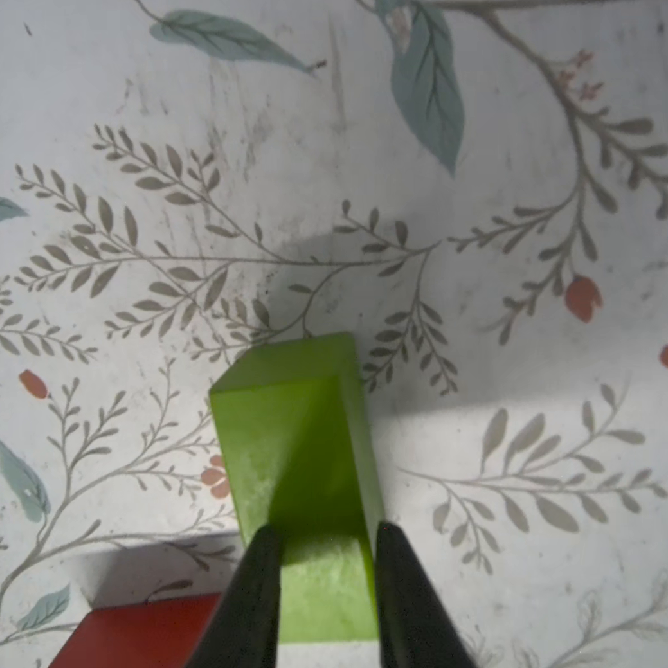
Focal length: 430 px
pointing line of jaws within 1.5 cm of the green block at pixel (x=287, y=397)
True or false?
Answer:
False.
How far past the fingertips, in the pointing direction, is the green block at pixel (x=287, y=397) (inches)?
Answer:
Approx. 0.4 in.
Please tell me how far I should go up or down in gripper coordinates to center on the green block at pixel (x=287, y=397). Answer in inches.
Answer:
Up 1.3 in.
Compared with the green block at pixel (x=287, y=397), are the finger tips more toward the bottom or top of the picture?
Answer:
Bottom.
